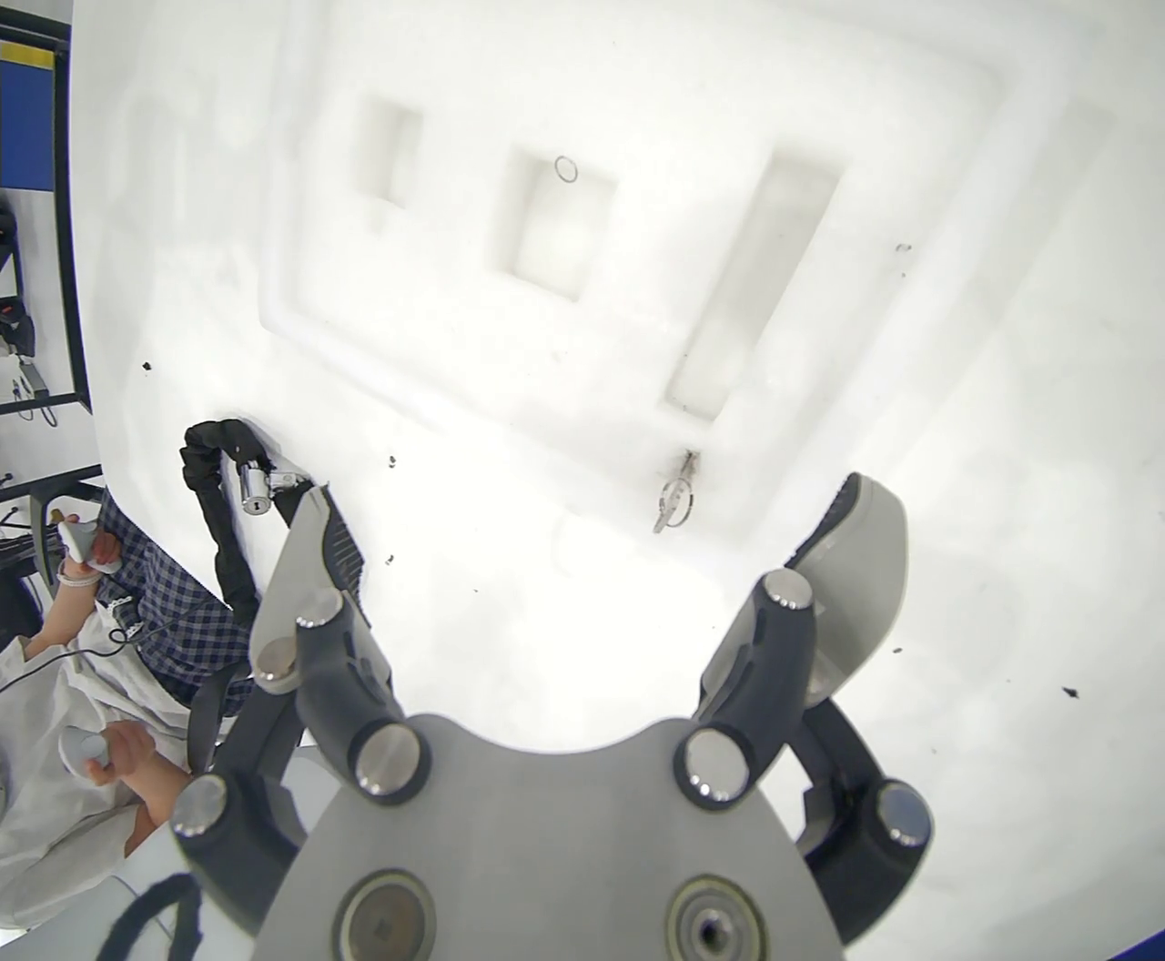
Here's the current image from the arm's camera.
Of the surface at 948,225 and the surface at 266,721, the surface at 266,721 is higher.
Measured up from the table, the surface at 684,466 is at 2.6 cm.
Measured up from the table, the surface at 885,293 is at 2.7 cm.
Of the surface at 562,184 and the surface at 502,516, the surface at 562,184 is higher.
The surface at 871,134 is 2.5 cm above the table.
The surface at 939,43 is 2.5 cm above the table.
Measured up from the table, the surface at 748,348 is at 2.6 cm.
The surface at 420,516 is 0.0 cm above the table.
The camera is 20.5 cm above the table.
